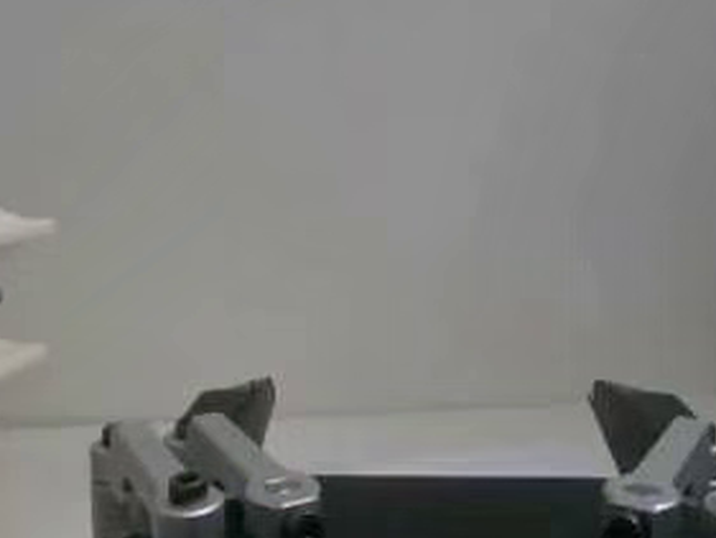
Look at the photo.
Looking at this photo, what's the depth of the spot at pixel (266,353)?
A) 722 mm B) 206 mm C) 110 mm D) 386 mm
A) 722 mm
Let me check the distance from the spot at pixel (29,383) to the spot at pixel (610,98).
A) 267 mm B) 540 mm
B) 540 mm
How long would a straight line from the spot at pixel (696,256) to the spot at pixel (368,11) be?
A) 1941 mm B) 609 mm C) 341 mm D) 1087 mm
C) 341 mm
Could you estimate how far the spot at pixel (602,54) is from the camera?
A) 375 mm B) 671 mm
B) 671 mm
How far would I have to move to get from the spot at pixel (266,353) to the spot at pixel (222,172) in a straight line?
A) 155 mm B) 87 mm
A) 155 mm
